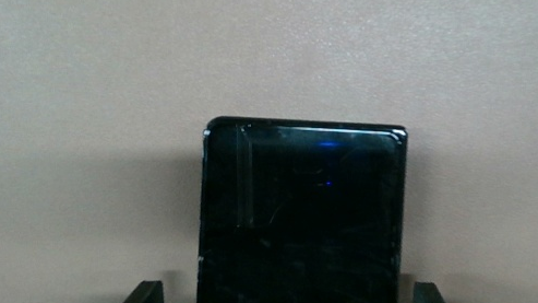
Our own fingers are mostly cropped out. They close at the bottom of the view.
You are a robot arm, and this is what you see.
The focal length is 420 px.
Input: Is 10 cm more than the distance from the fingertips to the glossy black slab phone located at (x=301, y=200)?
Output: yes
